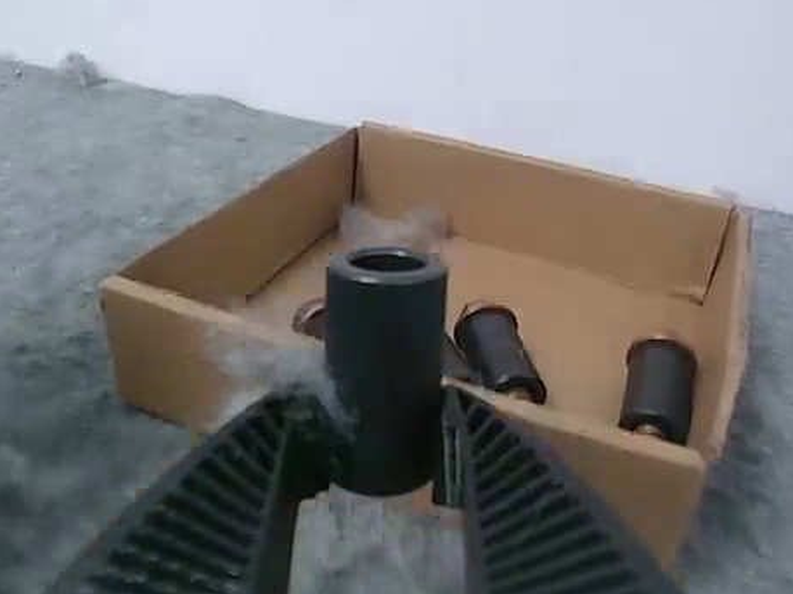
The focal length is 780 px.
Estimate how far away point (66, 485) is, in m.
0.201
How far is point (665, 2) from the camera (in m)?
0.374
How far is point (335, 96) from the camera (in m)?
0.458
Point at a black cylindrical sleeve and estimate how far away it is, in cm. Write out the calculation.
Location: (386, 362)
Edges: (377, 496), (387, 247)
Size in the image = sqrt((387 - 377)**2 + (496 - 247)**2) = 249 px
Physical size ~ 3.8 cm
Distance from the camera = focal length * physical size / size in the image = 780 * 3.8 / 249 = 11.9 cm
